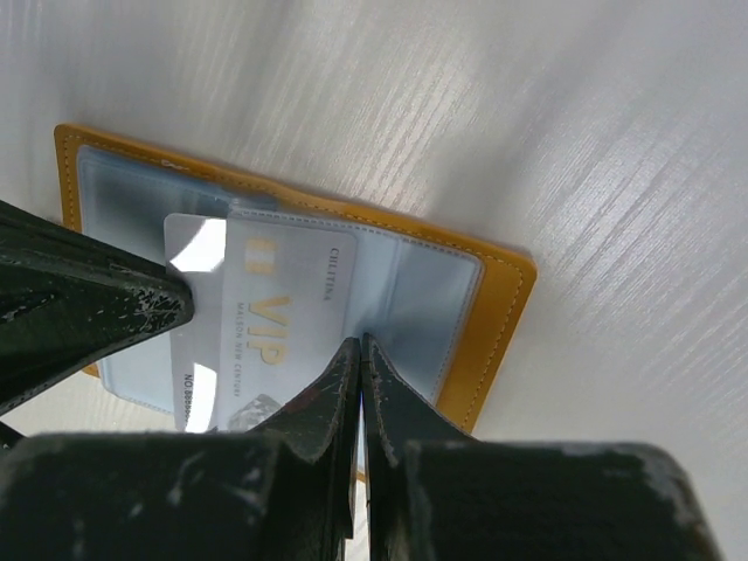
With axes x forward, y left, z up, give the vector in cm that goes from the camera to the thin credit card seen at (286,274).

(13.8, 2.6, 0.3)

